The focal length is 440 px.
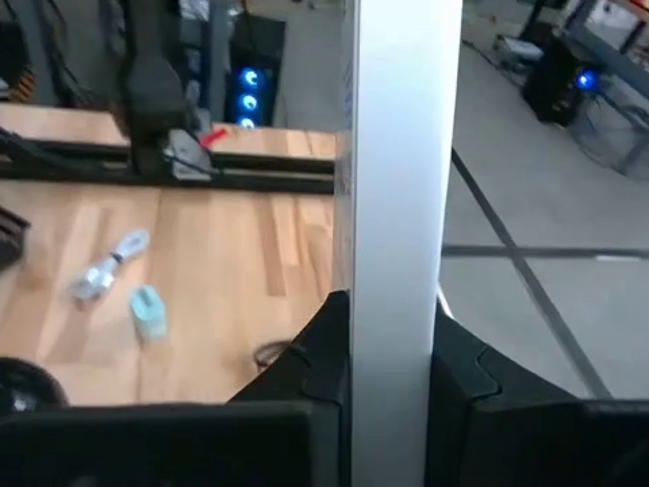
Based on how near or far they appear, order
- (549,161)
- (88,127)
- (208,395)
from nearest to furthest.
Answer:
(208,395), (88,127), (549,161)

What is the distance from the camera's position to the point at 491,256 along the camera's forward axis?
2.075 metres

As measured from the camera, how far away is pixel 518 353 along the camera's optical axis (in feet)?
5.534

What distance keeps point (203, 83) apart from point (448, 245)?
1306 mm

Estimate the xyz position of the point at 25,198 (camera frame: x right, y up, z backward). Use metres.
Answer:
(-0.396, 0.060, -0.597)

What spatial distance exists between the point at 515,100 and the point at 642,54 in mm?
887

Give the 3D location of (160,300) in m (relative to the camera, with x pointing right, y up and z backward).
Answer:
(-0.177, -0.062, -0.483)

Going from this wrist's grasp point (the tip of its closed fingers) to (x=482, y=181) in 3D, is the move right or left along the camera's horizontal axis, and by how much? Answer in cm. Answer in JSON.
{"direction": "right", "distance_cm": 90.3}

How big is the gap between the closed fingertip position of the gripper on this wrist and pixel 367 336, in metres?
0.034

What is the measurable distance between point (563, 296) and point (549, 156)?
52.96 inches

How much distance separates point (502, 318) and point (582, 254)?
0.773 meters

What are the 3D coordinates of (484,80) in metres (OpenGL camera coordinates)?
(1.367, 1.389, -3.681)

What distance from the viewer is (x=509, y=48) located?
12.635 ft

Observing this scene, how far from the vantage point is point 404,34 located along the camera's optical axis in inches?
2.53

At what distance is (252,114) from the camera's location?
6.522 feet

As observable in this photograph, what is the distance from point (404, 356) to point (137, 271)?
53.6cm

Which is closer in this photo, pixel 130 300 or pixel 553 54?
pixel 130 300

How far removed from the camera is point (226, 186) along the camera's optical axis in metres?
0.689

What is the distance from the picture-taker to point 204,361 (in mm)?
488

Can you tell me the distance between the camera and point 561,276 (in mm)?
2070

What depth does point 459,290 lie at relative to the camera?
1.876 metres

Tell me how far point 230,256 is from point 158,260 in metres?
0.090

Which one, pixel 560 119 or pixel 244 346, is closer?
pixel 244 346

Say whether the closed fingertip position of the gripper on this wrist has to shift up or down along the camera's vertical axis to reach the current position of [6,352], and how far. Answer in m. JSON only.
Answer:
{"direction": "down", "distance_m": 0.091}

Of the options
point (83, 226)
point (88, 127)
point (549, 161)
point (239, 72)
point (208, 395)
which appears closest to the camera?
point (208, 395)

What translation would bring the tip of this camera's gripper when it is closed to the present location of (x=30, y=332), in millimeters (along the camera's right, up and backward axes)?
(-324, -75, -365)

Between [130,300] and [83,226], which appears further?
[83,226]
